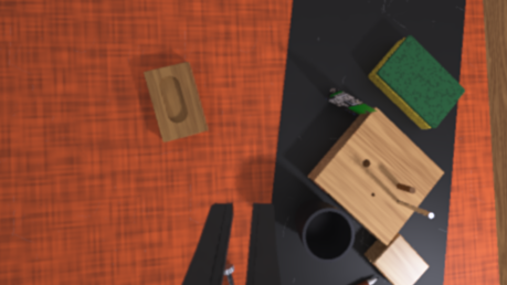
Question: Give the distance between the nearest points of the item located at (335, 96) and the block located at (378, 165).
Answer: approx. 0.2 inches

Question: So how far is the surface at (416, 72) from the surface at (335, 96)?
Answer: approx. 4.1 inches

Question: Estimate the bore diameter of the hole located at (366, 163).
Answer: approx. 0.4 inches

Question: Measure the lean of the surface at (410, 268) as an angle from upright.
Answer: approx. 90 degrees

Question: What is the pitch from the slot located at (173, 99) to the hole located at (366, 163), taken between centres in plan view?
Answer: approx. 8.6 inches

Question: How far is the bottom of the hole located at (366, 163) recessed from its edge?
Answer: approx. 0.7 inches

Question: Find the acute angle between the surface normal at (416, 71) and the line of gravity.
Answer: approx. 0 degrees

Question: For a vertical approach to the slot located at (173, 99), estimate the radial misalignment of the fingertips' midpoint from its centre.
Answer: approx. 3.6 inches

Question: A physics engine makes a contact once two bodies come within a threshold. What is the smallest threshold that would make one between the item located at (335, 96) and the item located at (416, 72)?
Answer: approx. 1.2 inches

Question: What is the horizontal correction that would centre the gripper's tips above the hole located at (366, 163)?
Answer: approx. 5.5 inches

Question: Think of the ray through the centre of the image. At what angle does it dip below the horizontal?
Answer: approx. 86 degrees

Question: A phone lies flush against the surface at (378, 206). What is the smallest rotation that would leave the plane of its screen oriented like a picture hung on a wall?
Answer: approx. 90 degrees

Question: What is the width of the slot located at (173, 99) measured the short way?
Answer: approx. 0.8 inches

